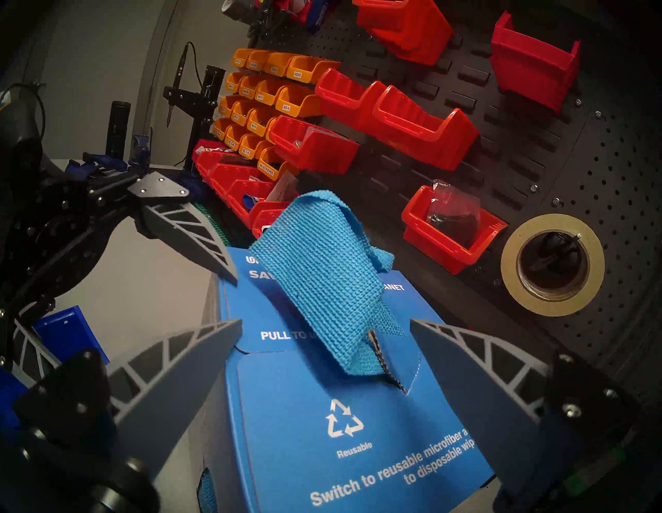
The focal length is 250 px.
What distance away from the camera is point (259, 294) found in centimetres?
14.8

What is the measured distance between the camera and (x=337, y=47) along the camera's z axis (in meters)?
0.534

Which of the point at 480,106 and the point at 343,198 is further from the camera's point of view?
the point at 343,198

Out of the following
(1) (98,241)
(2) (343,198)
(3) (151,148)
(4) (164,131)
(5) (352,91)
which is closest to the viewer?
(1) (98,241)

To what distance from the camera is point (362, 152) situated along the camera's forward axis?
1.712ft

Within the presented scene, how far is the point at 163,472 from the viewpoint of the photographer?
204 millimetres

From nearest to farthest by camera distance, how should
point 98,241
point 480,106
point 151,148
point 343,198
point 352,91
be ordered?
point 98,241 → point 480,106 → point 352,91 → point 343,198 → point 151,148

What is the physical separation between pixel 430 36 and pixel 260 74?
511 mm

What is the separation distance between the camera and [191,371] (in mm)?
74

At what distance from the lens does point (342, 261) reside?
0.127 meters

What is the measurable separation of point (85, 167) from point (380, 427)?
0.846m

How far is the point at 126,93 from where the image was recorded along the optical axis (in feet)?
5.245

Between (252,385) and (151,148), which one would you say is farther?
(151,148)

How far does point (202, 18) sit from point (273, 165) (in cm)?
153.6

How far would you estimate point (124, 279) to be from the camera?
1.271 ft

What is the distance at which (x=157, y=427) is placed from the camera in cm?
5.7

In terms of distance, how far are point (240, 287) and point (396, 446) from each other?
0.375ft

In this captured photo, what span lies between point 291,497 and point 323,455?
0.80 inches

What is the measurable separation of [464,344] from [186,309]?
431 millimetres

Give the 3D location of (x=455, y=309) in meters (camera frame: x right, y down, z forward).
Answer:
(0.227, 0.097, 0.428)

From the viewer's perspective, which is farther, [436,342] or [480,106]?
[480,106]

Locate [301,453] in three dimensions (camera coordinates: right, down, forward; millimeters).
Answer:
(-9, 73, 84)

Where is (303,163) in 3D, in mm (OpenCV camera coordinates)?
(-43, -166, 451)
